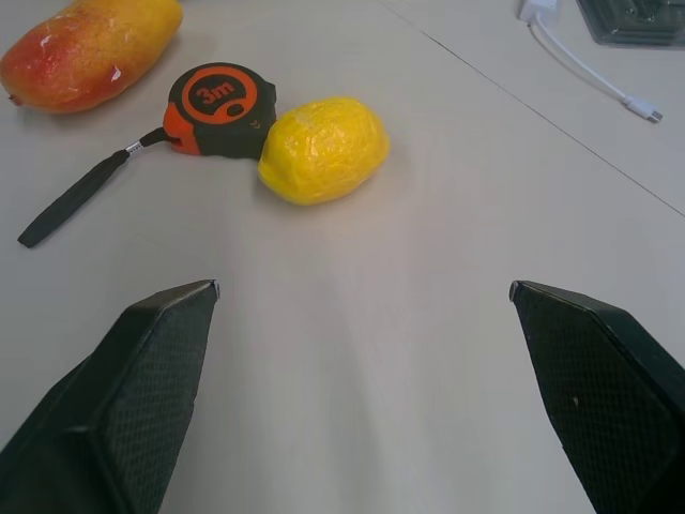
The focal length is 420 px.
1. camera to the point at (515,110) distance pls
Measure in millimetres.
About 315 millimetres.
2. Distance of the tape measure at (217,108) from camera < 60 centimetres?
yep
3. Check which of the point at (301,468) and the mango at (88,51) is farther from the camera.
The mango at (88,51) is further.
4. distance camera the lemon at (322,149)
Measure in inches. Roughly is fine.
That's 9 inches.
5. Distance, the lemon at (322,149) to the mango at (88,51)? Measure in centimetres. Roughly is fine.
15 centimetres
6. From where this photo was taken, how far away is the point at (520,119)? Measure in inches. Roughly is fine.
12 inches or so.
